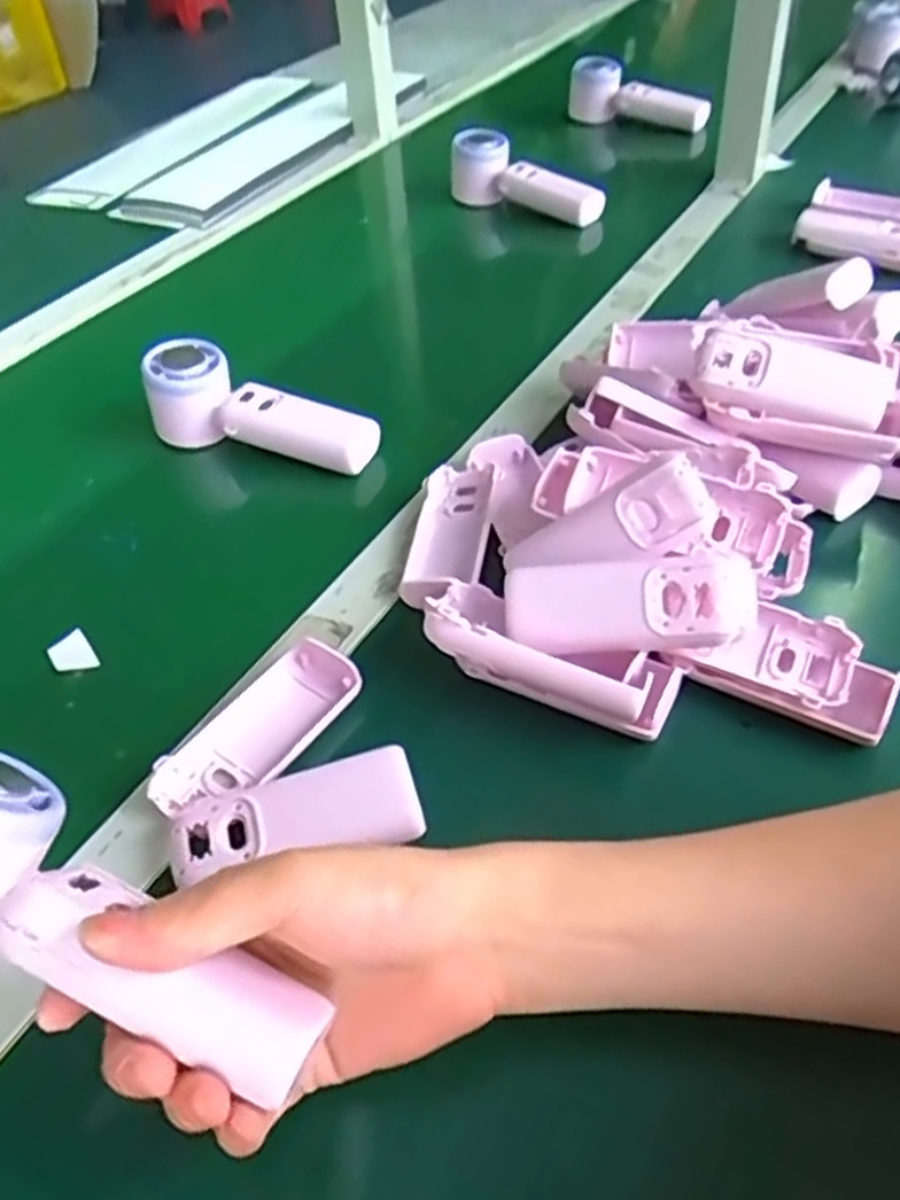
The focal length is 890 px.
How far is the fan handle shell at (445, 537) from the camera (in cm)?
51.2
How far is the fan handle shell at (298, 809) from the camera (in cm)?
38.0
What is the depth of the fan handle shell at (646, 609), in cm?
42.2
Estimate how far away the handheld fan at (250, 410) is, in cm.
59.6
